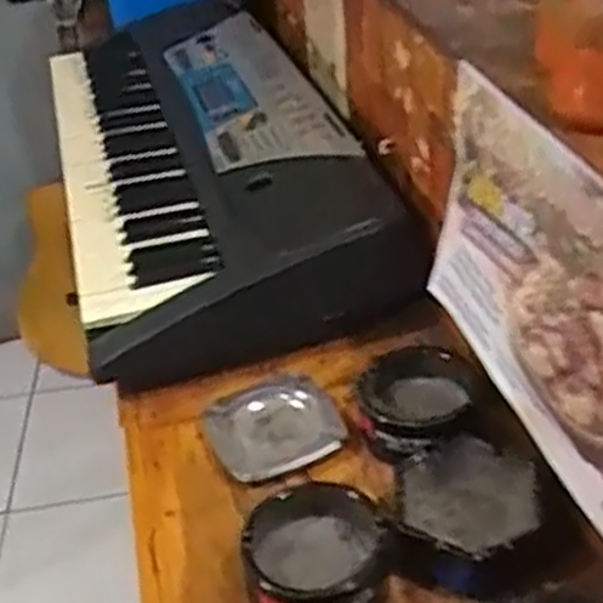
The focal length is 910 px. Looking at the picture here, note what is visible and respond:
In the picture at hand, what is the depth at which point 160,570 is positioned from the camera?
69.6 centimetres

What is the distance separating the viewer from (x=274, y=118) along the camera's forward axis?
1.094 metres

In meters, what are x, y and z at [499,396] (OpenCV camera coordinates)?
(0.158, 0.076, 0.719)

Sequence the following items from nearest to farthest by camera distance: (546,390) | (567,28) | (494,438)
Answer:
(567,28) → (546,390) → (494,438)

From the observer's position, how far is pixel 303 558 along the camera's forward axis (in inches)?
26.71

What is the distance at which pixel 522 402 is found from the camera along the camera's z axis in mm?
679

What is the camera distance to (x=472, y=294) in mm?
745

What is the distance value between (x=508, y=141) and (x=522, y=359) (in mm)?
161

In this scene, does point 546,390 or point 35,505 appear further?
point 35,505

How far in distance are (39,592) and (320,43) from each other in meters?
1.222

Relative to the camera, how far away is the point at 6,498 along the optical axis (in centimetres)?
203.7

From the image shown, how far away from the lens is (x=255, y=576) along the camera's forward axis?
26.03 inches

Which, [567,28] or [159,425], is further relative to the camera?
[159,425]

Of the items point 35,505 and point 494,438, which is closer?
point 494,438

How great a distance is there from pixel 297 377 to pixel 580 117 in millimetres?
370

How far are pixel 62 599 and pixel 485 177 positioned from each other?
1414mm

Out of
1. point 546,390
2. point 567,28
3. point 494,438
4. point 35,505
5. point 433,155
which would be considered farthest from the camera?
point 35,505

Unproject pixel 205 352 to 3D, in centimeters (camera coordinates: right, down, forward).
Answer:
(-9.1, 4.8, 87.6)

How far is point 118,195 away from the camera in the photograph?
1.098 meters

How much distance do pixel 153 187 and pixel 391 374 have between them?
469 millimetres

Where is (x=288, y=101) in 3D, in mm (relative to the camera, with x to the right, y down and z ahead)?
(-16, -239, 1077)

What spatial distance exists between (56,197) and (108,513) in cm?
81.7

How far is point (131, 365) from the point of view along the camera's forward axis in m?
0.866
